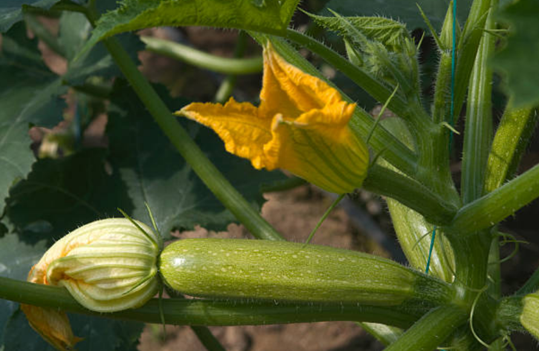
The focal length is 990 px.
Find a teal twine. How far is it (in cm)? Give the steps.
Location: (431, 249)
Edge pixels: (426, 273), (435, 226)
Span in pixels = √((435 − 426)² + (273 − 226)²) = 48 px
True span ≈ 2.9 cm
Distance = focal length × true span / span in pixels = 990 × 2.9 / 48 = 59.8 cm
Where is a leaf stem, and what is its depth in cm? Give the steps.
Location: (188, 144)
Edge pixels: (86, 14), (269, 239)
Span in pixels = √((269 − 86)² + (239 − 14)²) = 290 px
True span ≈ 18.7 cm
Distance = focal length × true span / span in pixels = 990 × 18.7 / 290 = 63.8 cm
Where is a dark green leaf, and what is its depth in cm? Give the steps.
Location: (171, 169)
Edge pixels: (108, 126), (259, 204)
Span in pixels = √((259 − 108)² + (204 − 126)²) = 170 px
True span ≈ 13.1 cm
Distance = focal length × true span / span in pixels = 990 × 13.1 / 170 = 76.3 cm
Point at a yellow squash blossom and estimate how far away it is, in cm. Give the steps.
Location: (292, 128)
Edge pixels: (188, 104), (368, 159)
Span in pixels = √((368 − 188)² + (159 − 104)²) = 188 px
True span ≈ 9.0 cm
Distance = focal length × true span / span in pixels = 990 × 9.0 / 188 = 47.4 cm
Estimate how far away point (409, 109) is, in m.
0.540
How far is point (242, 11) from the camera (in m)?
0.488
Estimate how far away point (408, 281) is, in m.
0.553
